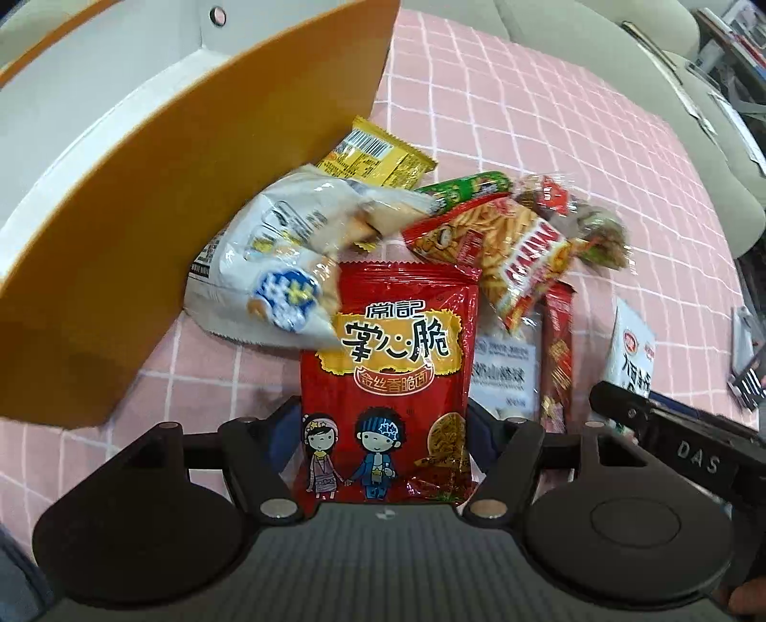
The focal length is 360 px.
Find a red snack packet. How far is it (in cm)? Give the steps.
Location: (384, 402)
Opposite edges: (301, 384), (467, 391)
Apparent size = √((467 - 301)² + (391 - 384)²) = 166 px
Physical size ≈ 6.5 cm
Depth = focal length · physical size / apparent size = 360 · 6.5 / 166 = 14.1 cm
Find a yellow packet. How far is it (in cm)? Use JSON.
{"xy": [373, 156], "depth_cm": 20.3}
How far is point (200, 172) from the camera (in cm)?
10.1
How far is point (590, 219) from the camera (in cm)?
19.8
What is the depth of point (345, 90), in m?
0.151
